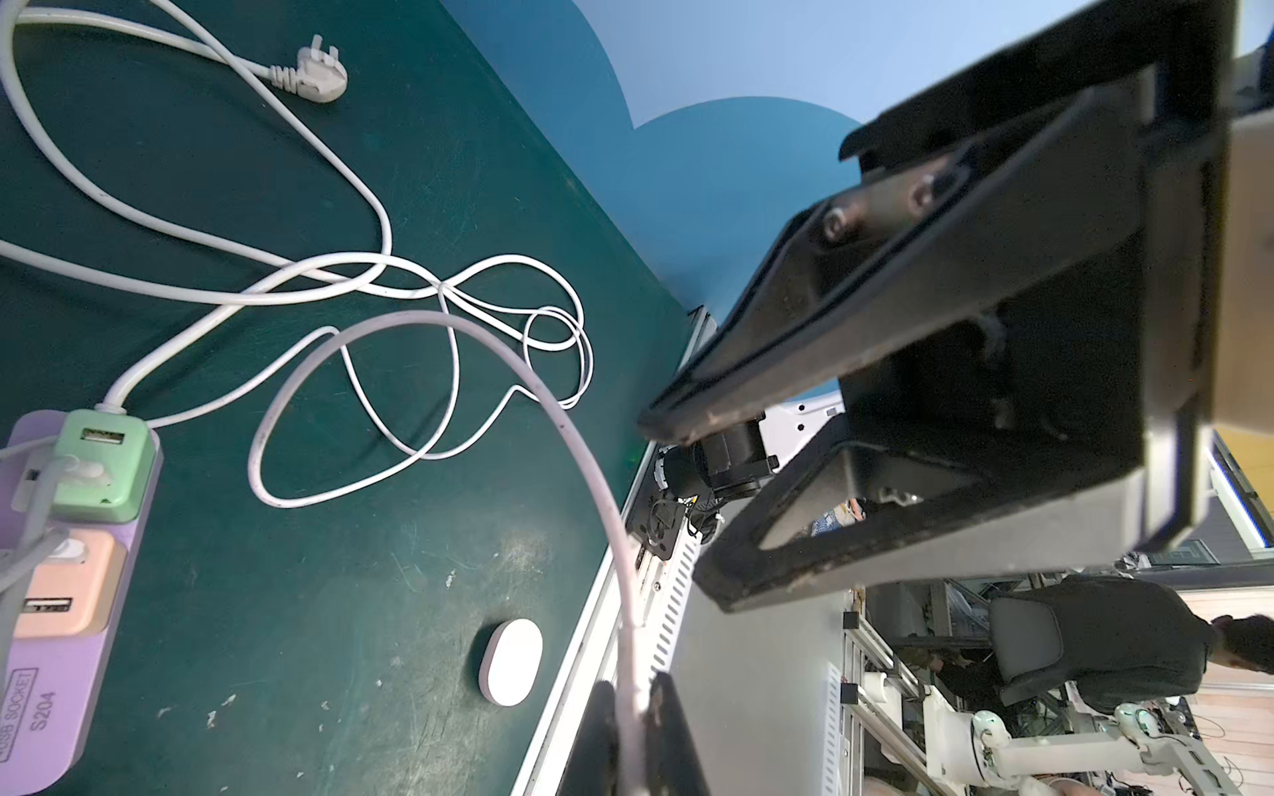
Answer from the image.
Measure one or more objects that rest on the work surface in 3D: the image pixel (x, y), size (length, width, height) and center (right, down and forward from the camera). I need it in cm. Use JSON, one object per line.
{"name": "white power plug", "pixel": [318, 76], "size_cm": [4.6, 3.4, 2.9], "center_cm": [-26.3, -24.1, 37.7]}

